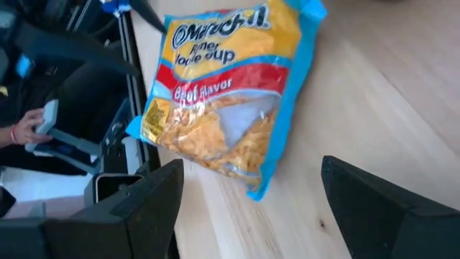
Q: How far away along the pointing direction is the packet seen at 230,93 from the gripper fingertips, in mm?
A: 38
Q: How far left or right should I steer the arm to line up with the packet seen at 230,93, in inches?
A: 0.4 to the left
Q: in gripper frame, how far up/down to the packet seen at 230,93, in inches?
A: 1.1 up
